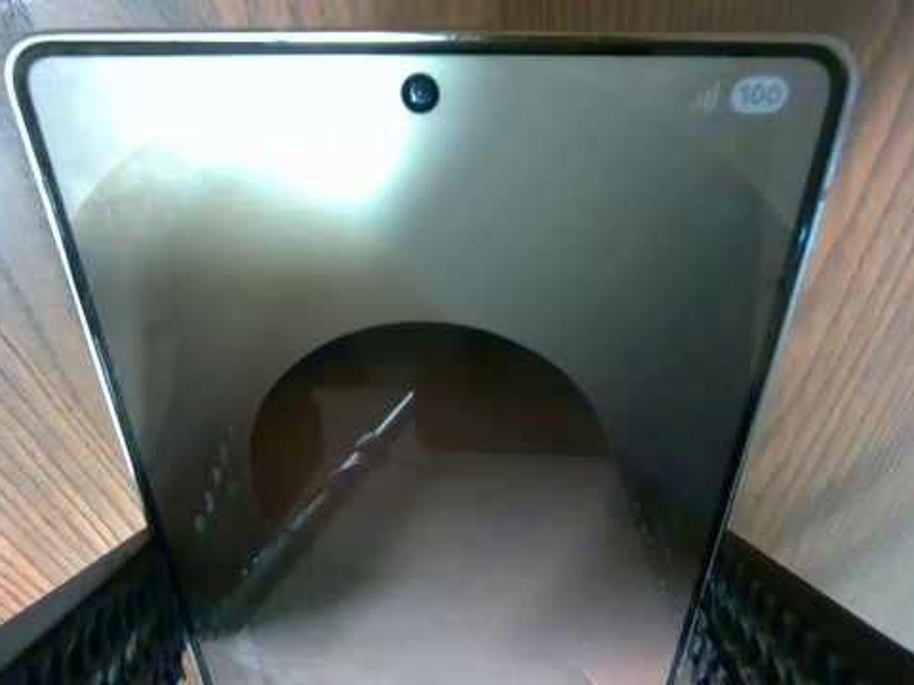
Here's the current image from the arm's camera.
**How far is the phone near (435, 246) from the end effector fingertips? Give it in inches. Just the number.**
2.1

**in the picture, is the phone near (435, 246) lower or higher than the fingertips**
higher

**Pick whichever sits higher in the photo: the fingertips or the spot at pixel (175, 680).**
the fingertips

